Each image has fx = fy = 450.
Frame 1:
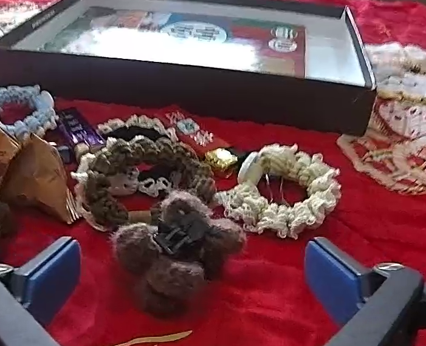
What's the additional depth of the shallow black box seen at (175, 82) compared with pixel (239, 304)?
About 12.6 cm.
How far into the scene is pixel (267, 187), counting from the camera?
About 27.3 cm.
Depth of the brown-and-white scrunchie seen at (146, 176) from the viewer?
About 26.4 cm.
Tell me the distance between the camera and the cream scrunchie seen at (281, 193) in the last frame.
About 27.1 cm.
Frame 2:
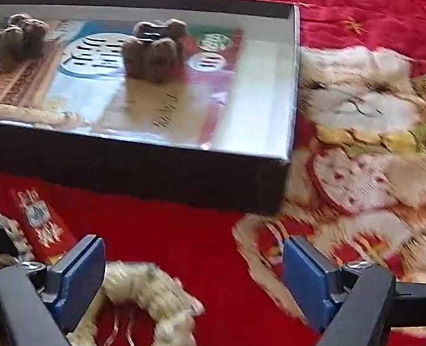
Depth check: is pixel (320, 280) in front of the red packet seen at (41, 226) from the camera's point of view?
Yes.
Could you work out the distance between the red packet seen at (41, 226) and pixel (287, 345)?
About 14.0 cm.
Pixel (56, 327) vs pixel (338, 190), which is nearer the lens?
Pixel (56, 327).
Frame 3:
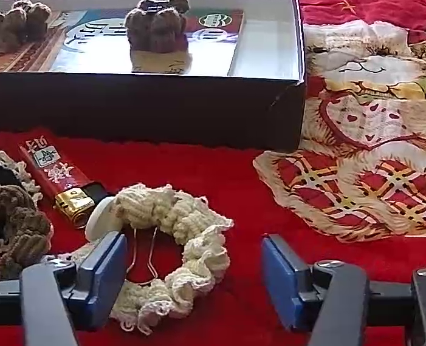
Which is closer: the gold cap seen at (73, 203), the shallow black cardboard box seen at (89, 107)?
The gold cap.
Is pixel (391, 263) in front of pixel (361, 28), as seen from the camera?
Yes.
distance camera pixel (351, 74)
About 31.6 cm.
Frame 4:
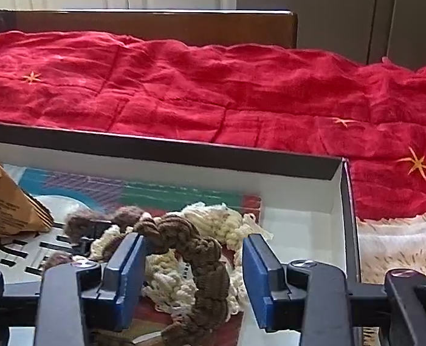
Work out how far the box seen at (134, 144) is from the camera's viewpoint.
About 26.8 cm.
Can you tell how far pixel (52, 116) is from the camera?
About 35.7 cm.
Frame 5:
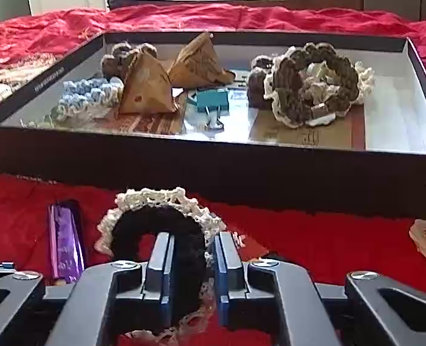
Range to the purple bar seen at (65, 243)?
About 22.4 cm.
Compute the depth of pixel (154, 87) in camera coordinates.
About 34.5 cm.
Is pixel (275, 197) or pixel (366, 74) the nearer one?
Pixel (275, 197).
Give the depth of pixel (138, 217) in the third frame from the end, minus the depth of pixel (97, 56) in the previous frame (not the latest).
-24.2 cm.
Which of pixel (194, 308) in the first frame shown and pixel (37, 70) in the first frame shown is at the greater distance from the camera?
Pixel (37, 70) in the first frame shown.
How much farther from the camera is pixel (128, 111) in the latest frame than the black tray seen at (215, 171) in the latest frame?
About 10.7 cm.
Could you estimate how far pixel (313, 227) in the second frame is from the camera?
About 24.6 cm.
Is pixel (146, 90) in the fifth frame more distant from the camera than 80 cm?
No.
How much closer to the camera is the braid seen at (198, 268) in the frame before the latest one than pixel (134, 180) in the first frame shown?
6.9 cm.
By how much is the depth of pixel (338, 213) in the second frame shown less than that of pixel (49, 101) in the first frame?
6.8 cm.
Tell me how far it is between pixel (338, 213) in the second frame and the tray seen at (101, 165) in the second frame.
About 13.8 cm.
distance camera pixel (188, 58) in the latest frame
About 37.8 cm.
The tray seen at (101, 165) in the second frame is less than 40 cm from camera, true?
Yes.
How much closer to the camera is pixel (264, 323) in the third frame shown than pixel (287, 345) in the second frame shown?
3.4 cm.
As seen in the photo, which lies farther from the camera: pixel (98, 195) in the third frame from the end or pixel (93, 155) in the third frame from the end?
Pixel (93, 155) in the third frame from the end.
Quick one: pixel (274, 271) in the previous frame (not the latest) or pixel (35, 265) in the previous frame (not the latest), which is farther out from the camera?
Pixel (35, 265) in the previous frame (not the latest).
